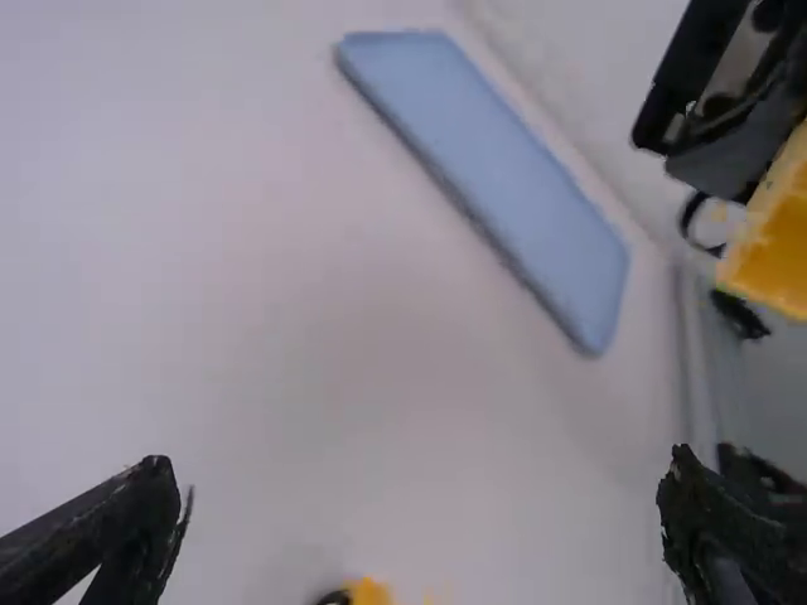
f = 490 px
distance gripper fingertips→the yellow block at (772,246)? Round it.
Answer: 11 cm
